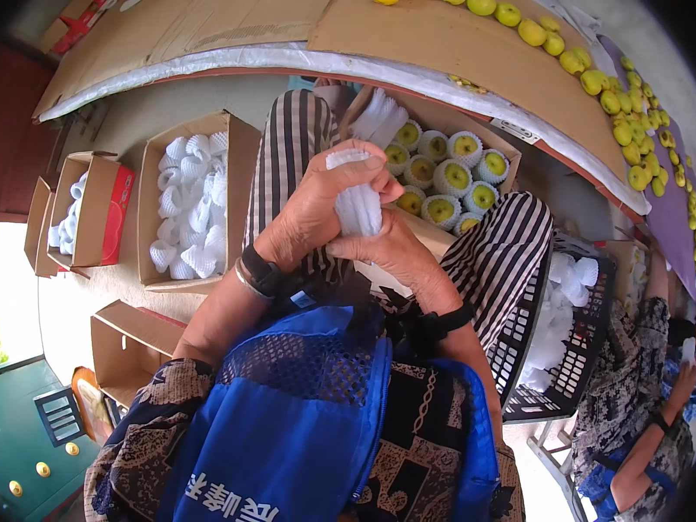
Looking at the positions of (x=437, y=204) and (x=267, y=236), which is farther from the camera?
(x=437, y=204)

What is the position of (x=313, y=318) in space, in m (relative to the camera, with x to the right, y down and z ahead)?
(-0.034, 0.057, 0.258)

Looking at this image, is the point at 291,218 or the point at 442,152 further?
the point at 442,152

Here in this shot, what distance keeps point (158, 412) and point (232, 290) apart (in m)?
0.154

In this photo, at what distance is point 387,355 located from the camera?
19.1 centimetres

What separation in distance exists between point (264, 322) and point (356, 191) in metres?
0.209

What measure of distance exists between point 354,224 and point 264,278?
0.113 m

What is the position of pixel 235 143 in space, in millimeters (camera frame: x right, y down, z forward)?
(-246, -263, 514)

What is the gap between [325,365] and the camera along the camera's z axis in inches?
7.71

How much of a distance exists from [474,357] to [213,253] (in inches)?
24.17

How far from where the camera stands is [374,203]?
27.4 cm

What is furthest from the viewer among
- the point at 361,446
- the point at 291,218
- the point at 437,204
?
the point at 437,204

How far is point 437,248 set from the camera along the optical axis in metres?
0.528

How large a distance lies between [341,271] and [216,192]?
371 millimetres

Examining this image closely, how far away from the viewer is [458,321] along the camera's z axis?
28.2 centimetres

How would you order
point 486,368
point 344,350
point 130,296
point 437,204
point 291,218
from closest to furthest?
point 344,350
point 291,218
point 486,368
point 437,204
point 130,296

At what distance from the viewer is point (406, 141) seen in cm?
59.5

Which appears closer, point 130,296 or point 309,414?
point 309,414

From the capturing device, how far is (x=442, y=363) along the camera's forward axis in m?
0.246

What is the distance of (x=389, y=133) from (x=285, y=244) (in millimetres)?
422

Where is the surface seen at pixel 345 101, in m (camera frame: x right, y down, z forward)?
(-0.003, -0.438, 0.639)

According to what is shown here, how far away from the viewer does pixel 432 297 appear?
28.8 centimetres

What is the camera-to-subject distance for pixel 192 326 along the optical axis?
27.7 cm
